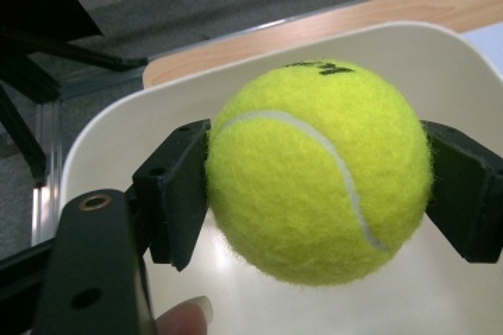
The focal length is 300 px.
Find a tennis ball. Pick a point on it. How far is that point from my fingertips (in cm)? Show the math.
Where the fingertips would meet: at (306, 154), depth ≈ 10.8 cm
Tennis ball: at (319, 164), depth ≈ 7.7 cm
Forward = object depth - fingertip depth = 7.7 - 10.8 = -3.1 cm
Right of the fingertips ≈ 0.2 cm
Down from the fingertips ≈ 0.4 cm
Straight-line distance = sqrt(forward^2 + right^2 + down^2) = sqrt((-3.1)^2 + 0.2^2 + 0.4^2) = 3.1 cm
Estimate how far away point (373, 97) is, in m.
0.085
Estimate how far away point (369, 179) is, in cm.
7.8
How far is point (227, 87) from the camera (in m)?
0.144
